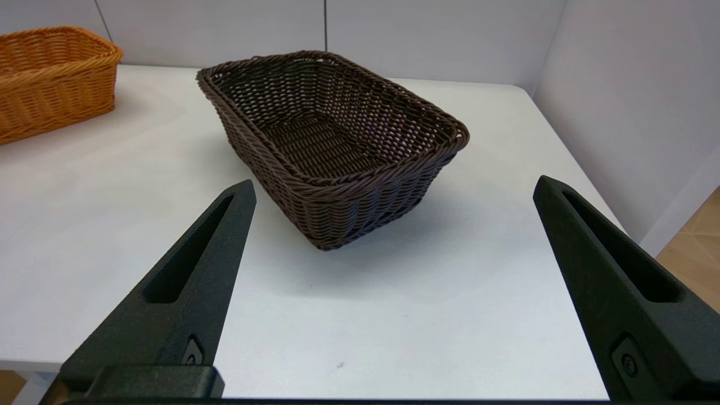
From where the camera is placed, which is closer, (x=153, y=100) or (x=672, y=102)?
(x=672, y=102)

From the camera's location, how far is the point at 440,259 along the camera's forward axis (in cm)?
34.3

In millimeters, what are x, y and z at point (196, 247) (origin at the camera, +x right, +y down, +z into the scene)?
(-42, 11, 93)

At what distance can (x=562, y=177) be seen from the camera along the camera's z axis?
45.9 cm

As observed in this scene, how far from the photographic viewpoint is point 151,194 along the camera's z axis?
40.7cm

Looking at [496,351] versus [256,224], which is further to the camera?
[256,224]

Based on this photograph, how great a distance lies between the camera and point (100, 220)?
371 millimetres

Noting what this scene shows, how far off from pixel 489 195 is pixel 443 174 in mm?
62

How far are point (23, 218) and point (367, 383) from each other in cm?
38.5

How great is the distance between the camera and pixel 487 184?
440 millimetres

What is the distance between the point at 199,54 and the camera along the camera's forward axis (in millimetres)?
680

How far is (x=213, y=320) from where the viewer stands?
88mm

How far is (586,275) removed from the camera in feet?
0.301

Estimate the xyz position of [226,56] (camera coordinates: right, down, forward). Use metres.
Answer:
(-0.254, -0.280, 0.681)

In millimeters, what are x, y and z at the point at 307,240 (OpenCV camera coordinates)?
(-52, 35, 358)

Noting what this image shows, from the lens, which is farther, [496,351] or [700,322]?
[496,351]

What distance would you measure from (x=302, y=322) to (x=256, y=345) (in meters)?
0.038

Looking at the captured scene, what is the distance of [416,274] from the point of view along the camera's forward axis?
0.329 metres

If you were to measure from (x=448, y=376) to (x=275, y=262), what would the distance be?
17.5 cm

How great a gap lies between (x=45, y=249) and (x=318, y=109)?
356mm

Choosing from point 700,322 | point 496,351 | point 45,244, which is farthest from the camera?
point 45,244

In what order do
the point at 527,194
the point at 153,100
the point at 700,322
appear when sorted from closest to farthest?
the point at 700,322 < the point at 527,194 < the point at 153,100

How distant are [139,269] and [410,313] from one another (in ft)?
0.796
